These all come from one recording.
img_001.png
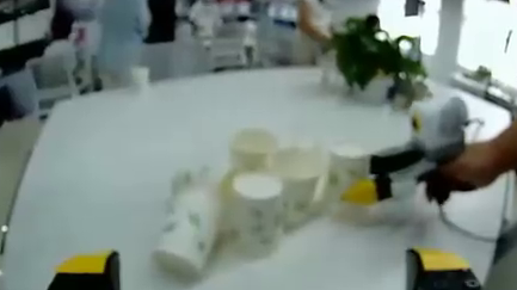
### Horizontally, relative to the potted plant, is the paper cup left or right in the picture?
Left.

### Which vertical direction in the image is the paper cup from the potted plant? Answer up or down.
Down.

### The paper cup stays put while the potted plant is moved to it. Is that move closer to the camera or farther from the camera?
Closer.

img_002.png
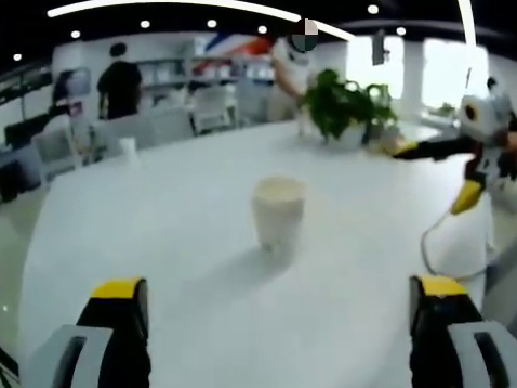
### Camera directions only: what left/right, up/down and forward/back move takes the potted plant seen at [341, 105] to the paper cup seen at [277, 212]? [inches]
9.4 inches to the left, then 12.2 inches down, then 19.4 inches back.

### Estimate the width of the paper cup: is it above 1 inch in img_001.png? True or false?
True.

